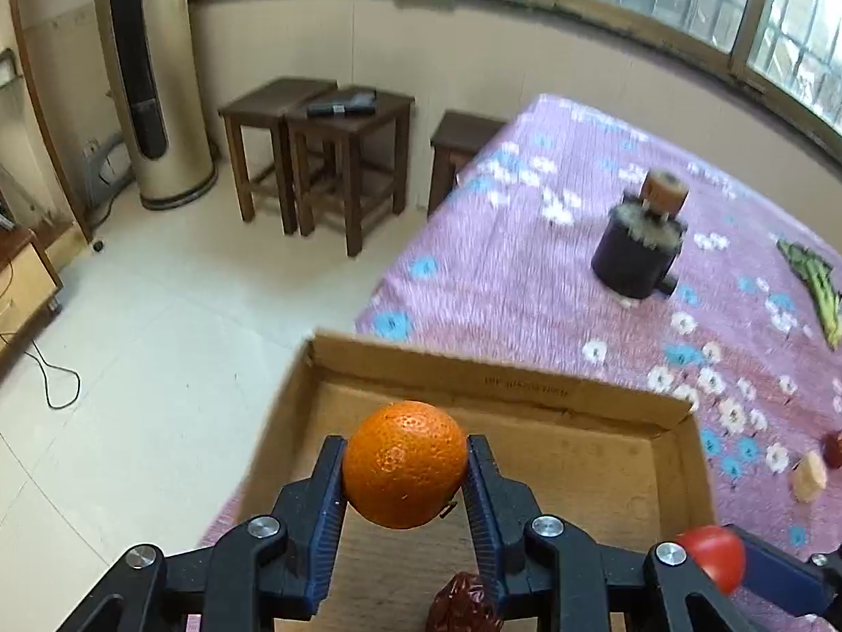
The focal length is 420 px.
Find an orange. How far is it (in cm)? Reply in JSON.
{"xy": [404, 466], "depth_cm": 9.6}
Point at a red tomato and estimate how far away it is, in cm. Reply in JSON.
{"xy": [716, 548], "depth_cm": 9.0}
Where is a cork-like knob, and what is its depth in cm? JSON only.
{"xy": [663, 193], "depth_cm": 23.5}
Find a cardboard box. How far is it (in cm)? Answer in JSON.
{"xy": [611, 459], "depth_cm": 19.8}
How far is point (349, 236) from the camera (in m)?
1.35
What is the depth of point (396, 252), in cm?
142.9
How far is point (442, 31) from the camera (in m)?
1.02
